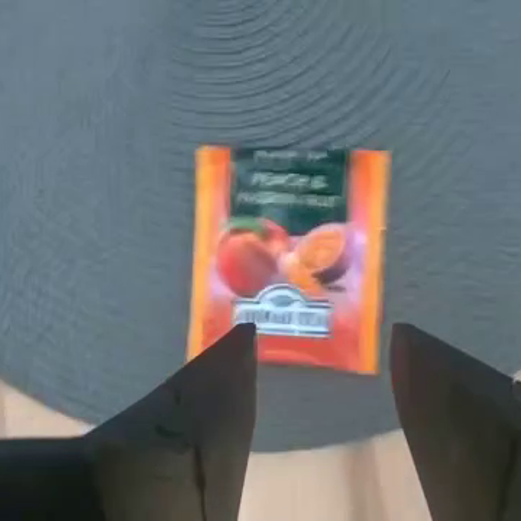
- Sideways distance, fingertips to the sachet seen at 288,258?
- It comes to 0.009 m left.
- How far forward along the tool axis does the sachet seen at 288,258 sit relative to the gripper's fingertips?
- About 0.058 m, forward only.
